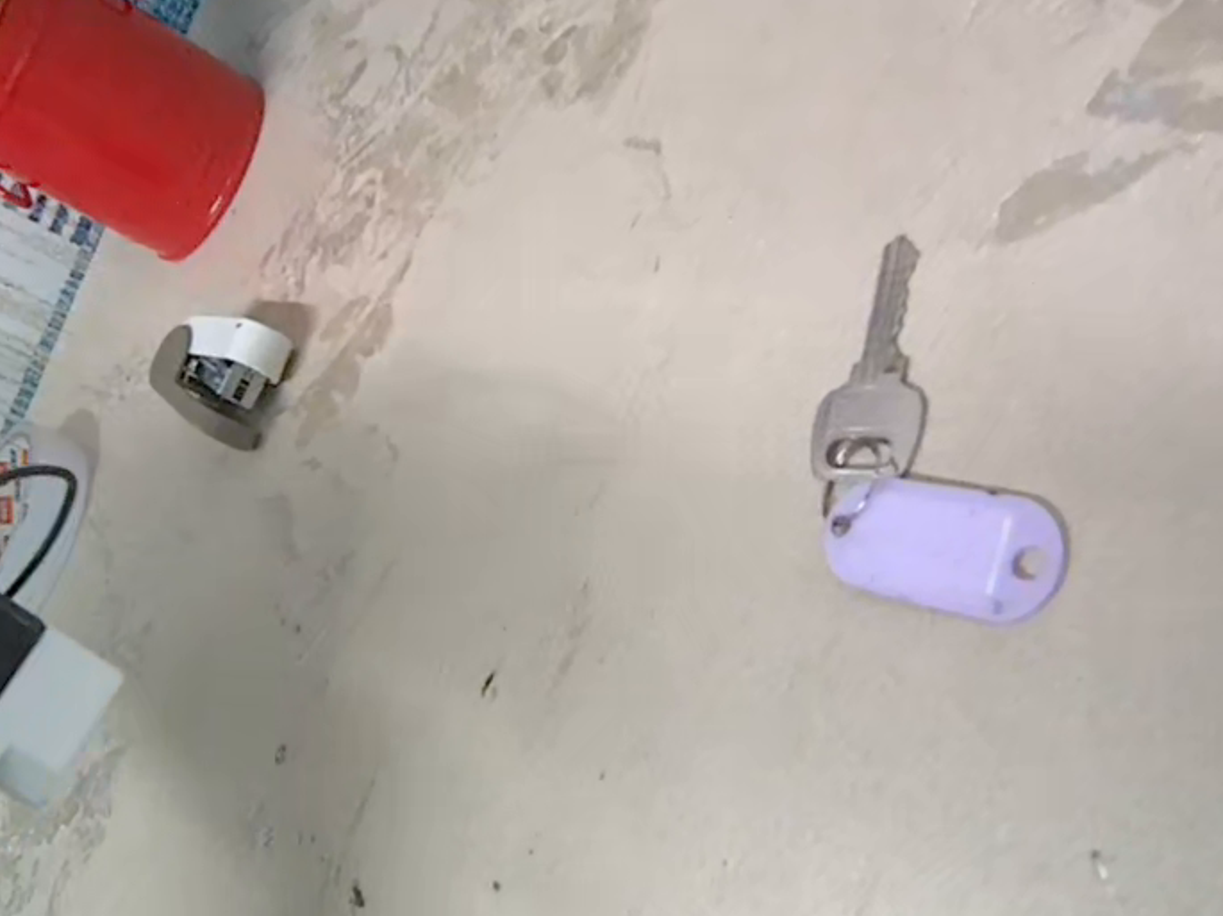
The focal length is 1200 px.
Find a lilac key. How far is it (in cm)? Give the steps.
Position in the image: (968, 550)
Opposite edges: (829, 529), (1063, 569)
Size in pixels = √((1063 - 829)² + (569 - 529)²) = 237 px
Physical size ≈ 4.7 cm
Depth = focal length · physical size / size in pixels = 1200 · 4.7 / 237 = 23.8 cm
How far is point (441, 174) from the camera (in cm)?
42.1
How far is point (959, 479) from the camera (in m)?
0.23
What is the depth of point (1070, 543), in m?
0.21
